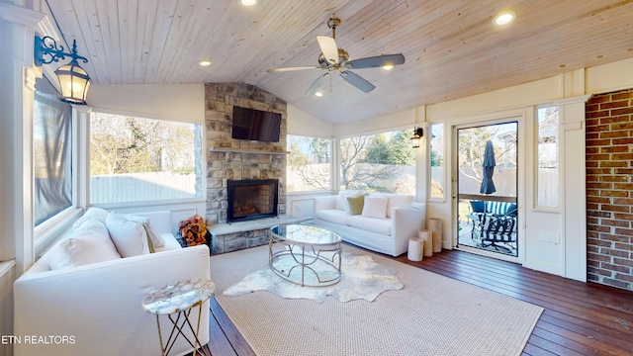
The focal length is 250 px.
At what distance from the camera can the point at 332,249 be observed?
3990 mm

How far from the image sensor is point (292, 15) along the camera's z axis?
2.48m

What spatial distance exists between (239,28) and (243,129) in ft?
7.80

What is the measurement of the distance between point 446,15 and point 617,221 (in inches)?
119

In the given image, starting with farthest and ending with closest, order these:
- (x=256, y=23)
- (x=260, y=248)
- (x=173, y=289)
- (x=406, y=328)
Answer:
(x=260, y=248), (x=256, y=23), (x=406, y=328), (x=173, y=289)

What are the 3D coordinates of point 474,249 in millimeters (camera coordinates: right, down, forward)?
(2572, 1169, 4094)

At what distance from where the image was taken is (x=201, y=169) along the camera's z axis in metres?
4.51

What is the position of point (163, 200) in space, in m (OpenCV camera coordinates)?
(-2.49, 0.36, 4.10)

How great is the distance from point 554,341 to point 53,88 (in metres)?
4.96

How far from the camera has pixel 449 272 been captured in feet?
10.9

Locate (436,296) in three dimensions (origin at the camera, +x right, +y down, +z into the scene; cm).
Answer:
(129, 126, 269)

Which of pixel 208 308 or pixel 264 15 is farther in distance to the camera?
pixel 264 15

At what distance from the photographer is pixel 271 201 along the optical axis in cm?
525

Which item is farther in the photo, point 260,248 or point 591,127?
point 260,248

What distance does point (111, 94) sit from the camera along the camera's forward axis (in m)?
3.60

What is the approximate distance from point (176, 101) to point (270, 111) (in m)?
1.73

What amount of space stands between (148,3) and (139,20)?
28 cm

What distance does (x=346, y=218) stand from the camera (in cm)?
464

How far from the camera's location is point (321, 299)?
2.59 meters

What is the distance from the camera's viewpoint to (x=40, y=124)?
2117 mm

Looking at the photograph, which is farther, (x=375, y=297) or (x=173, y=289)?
(x=375, y=297)

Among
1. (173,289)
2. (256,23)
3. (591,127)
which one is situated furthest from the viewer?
(591,127)

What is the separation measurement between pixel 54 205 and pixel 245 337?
230cm
